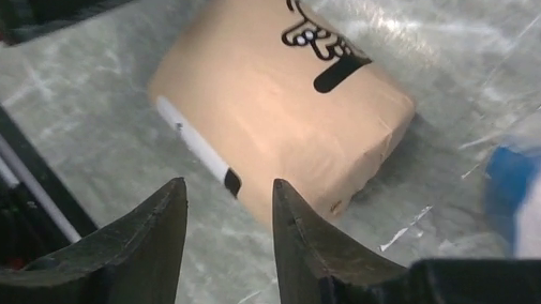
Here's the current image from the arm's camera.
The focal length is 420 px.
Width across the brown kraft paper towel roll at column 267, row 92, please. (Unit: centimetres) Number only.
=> 11.5
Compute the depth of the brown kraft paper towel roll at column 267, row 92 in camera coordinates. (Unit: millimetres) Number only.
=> 196
